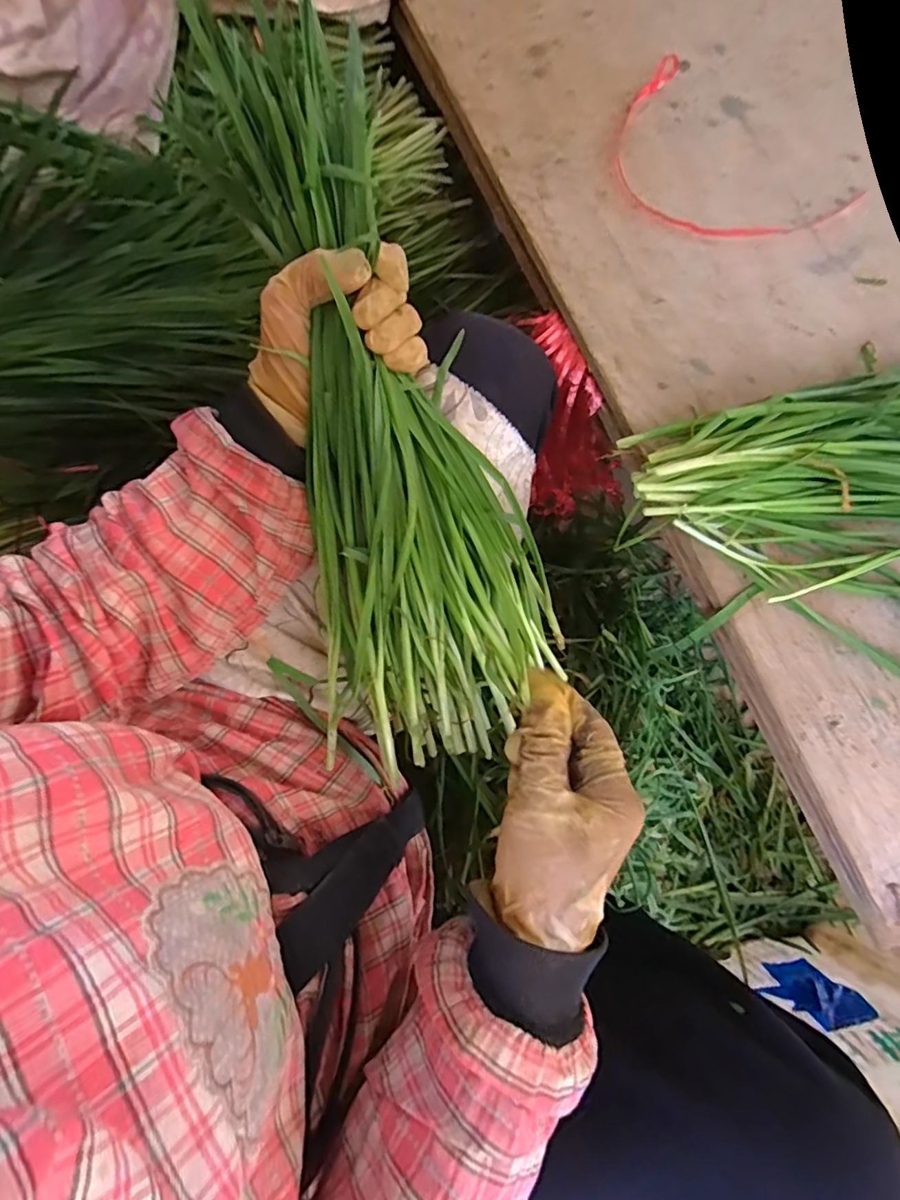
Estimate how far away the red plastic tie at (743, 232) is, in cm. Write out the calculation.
Edge pixels: (653, 70), (849, 213)
True size: about 18.5 cm
Size in the image = sqrt((849 - 653)^2 + (213 - 70)^2) = 243 px
Focal length: about 540 px
Distance = focal length * true size / size in the image = 540 * 18.5 / 243 = 41.1 cm
